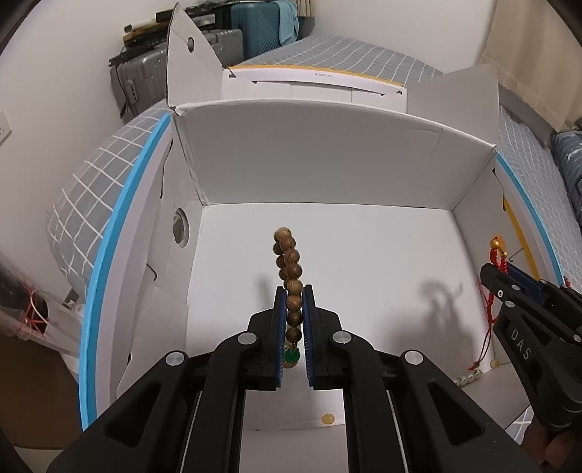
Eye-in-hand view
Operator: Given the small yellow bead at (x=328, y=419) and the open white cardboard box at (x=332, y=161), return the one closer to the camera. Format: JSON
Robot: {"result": "small yellow bead"}
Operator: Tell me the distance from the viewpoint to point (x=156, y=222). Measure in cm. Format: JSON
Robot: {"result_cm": 13.7}
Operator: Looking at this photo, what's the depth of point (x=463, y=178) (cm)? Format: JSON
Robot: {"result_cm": 21.5}
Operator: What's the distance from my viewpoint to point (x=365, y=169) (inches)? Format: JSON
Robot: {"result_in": 8.4}
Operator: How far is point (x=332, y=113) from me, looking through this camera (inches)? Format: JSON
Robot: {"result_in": 6.4}
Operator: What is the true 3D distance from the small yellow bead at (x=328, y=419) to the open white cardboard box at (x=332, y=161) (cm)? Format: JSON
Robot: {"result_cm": 22.6}
